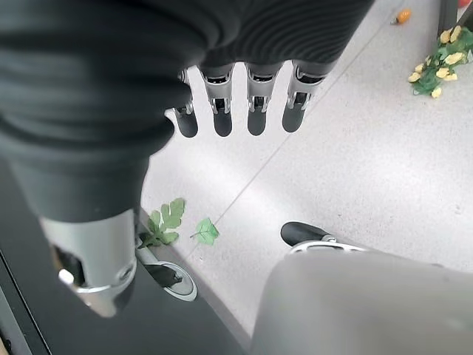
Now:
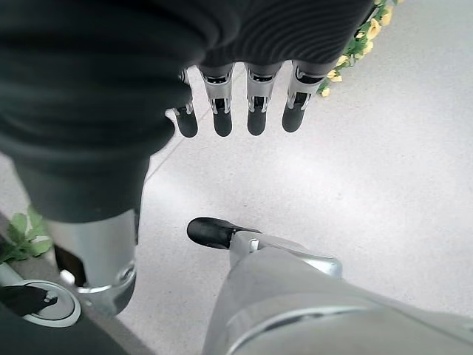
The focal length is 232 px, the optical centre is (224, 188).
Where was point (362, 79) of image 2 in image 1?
out of view
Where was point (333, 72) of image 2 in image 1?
[445, 70]
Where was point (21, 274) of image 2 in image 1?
[156, 256]
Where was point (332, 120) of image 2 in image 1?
[447, 122]
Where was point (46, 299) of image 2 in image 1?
[175, 277]
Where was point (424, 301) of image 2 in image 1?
out of view
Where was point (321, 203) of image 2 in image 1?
[432, 216]
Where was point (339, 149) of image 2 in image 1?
[456, 155]
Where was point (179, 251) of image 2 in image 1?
[273, 252]
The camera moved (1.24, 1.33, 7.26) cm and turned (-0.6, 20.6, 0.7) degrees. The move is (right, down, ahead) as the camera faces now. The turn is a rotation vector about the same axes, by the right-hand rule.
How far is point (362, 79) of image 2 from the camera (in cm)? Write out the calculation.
Match in image 1: out of view, so can't triangulate
Depth ≈ 60.7 cm
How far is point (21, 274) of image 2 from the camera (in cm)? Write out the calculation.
Match in image 1: (156, 256)
Lens distortion: small
Corrected for the turn = (156, 256) rotated by (0.6, -20.6, -0.7) degrees = (51, 268)
Parallax in x = 51 - 21 = 30 px
Pixels from centre = 51 - 224 = -173 px
Depth = (focal length × move right - pixels from centre × move ahead) / parallax = (232 × 1.24 - (-173) × 7.26) / 30 = (287.68 - (-1255.98)) / 30 = 1543.66 / 30 = 51.5 cm
